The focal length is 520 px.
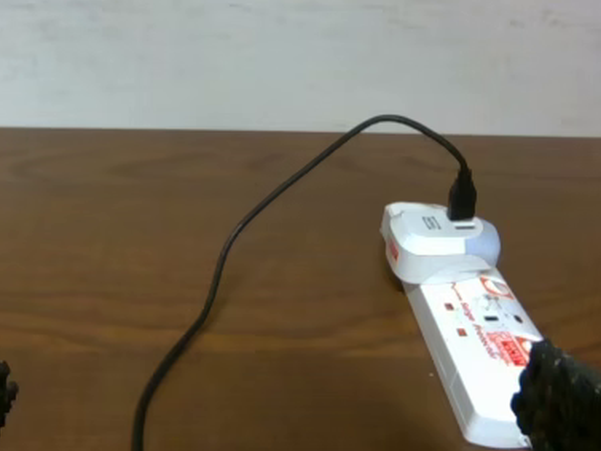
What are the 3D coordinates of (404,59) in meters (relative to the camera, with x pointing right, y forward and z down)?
(0.115, 0.587, -0.186)

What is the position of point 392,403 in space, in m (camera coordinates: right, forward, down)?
(0.050, 0.295, 0.099)

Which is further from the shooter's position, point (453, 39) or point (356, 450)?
point (453, 39)

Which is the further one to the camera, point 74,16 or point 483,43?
point 483,43

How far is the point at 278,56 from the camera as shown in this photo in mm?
571

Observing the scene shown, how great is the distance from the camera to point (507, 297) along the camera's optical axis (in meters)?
0.33

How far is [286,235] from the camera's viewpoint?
42.9 cm

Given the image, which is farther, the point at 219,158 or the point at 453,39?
the point at 453,39

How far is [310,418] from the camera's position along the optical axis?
0.28 meters

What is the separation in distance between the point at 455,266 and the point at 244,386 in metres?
0.15

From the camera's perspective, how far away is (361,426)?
0.923 feet

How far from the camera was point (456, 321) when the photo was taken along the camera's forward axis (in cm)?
31.1

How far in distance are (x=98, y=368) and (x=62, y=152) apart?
319mm

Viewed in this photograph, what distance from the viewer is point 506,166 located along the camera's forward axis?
1.823 feet

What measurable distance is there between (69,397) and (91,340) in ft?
0.15

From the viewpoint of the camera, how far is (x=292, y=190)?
492 millimetres

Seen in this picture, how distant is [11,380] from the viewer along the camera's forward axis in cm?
28.7

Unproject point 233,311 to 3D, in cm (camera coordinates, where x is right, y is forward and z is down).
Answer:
(-4.6, 34.8, 5.8)

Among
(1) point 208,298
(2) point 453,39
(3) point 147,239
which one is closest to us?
(1) point 208,298

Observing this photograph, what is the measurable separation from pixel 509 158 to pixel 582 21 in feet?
0.57

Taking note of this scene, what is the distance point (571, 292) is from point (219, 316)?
0.819 ft

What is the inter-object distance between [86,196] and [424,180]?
324 mm

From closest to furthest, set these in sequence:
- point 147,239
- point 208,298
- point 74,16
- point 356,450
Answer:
1. point 356,450
2. point 208,298
3. point 147,239
4. point 74,16
